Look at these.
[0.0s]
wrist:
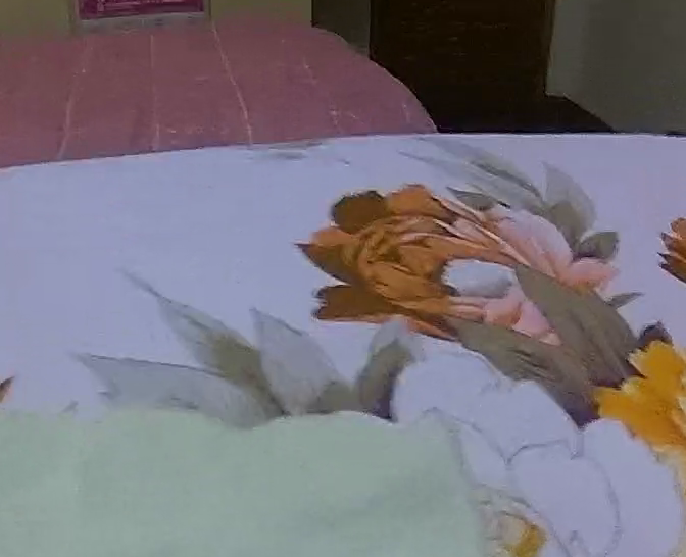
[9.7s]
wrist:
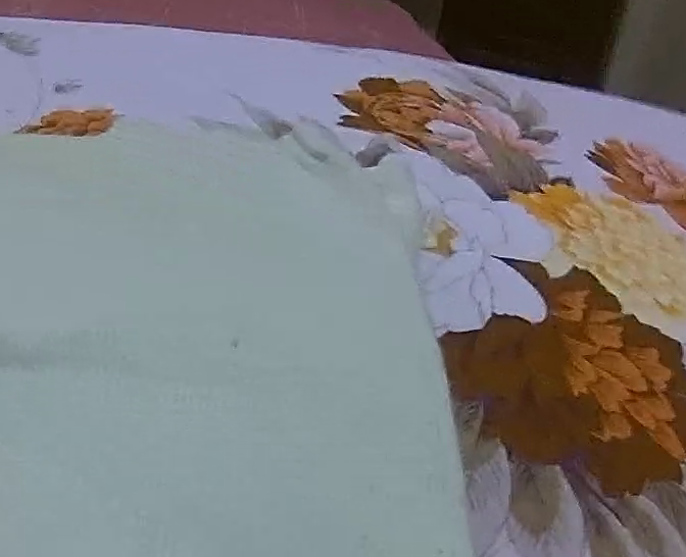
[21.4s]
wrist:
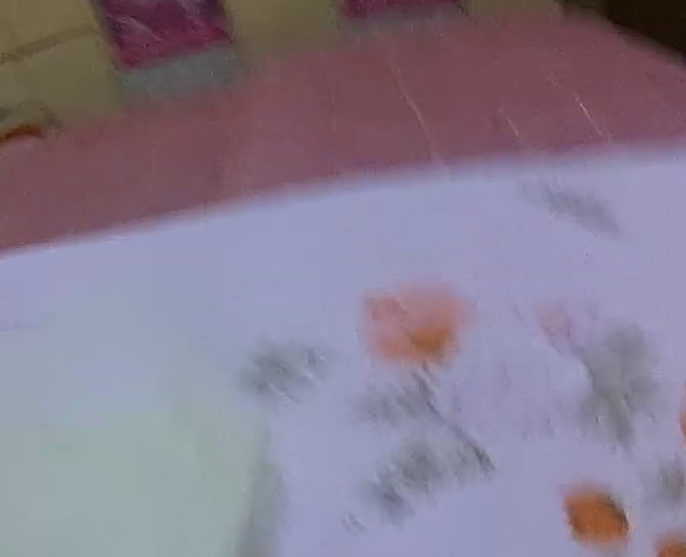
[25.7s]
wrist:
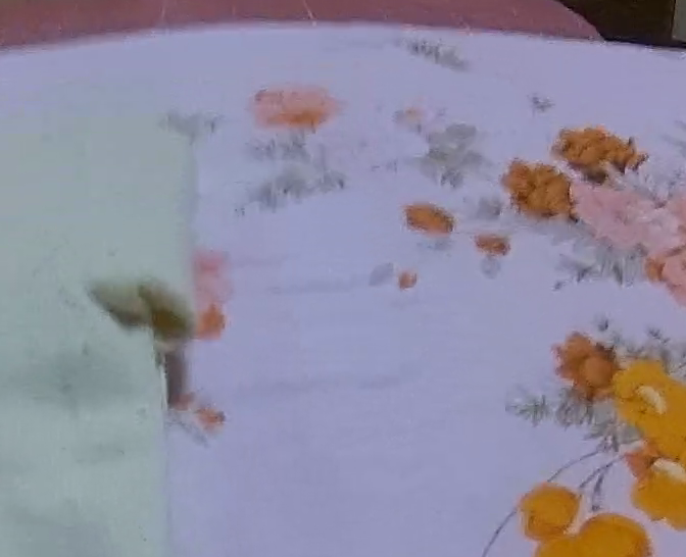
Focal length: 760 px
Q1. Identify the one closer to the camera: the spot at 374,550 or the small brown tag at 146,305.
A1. The spot at 374,550

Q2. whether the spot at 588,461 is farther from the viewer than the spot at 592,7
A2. No

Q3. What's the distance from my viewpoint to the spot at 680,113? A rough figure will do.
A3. Approx. 49 cm

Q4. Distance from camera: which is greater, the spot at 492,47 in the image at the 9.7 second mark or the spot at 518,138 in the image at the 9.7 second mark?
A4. The spot at 492,47 in the image at the 9.7 second mark

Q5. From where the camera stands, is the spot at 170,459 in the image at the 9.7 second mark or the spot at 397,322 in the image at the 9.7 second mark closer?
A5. The spot at 170,459 in the image at the 9.7 second mark

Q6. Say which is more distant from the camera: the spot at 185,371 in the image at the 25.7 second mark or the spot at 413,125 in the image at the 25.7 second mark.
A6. The spot at 413,125 in the image at the 25.7 second mark

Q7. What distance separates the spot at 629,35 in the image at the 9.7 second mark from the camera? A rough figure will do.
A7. Approx. 321 cm

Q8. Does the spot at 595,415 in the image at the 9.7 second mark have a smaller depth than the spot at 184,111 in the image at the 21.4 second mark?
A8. Yes

